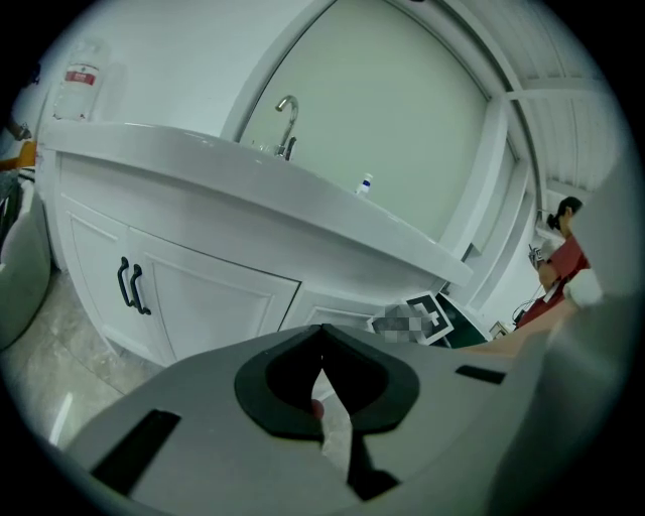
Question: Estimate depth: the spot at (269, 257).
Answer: The spot at (269, 257) appears at a camera distance of 0.196 m.

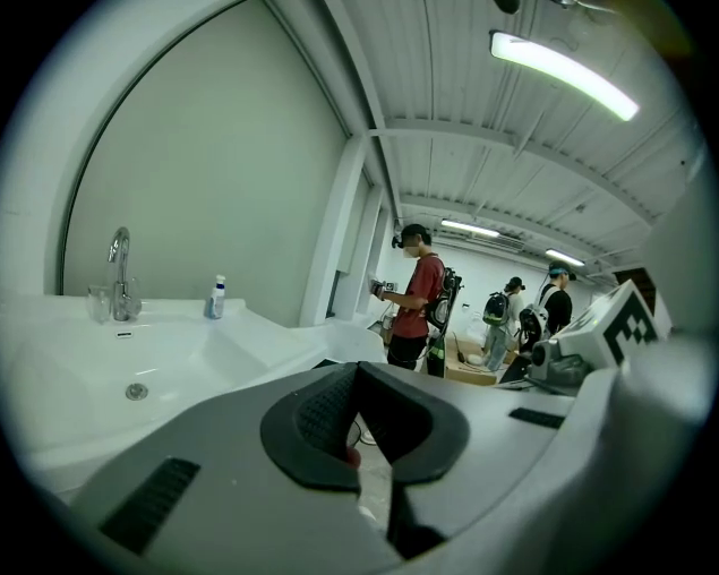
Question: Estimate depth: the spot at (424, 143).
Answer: The spot at (424, 143) appears at a camera distance of 1.633 m.

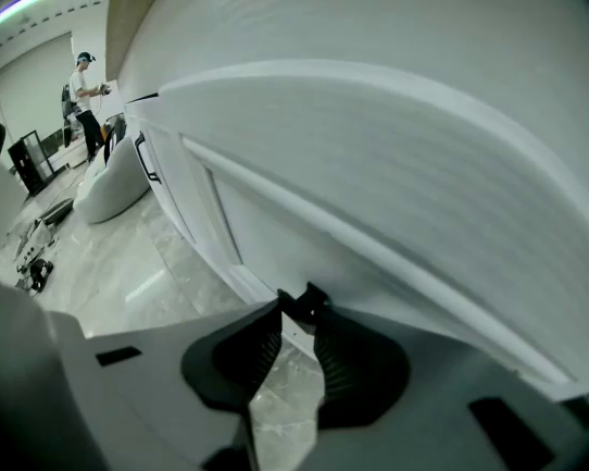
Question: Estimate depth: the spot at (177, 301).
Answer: The spot at (177, 301) appears at a camera distance of 0.597 m.

